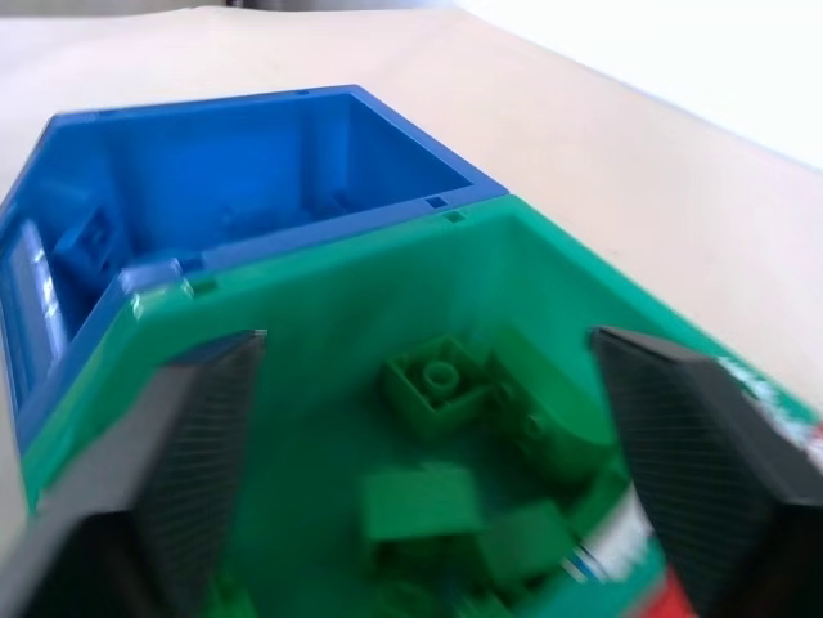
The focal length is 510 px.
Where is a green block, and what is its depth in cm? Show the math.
Position in the image: (435, 385)
Endpoints: (396, 409), (478, 363)
Size in the image = sqrt((478 - 396)^2 + (409 - 363)^2) = 94 px
Actual size: about 3.7 cm
Distance = focal length * actual size / size in the image = 510 * 3.7 / 94 = 20.1 cm
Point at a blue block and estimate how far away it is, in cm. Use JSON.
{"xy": [130, 200], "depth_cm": 22.4}
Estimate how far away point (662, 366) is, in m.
0.077
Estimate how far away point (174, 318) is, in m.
0.132
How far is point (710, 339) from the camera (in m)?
0.157
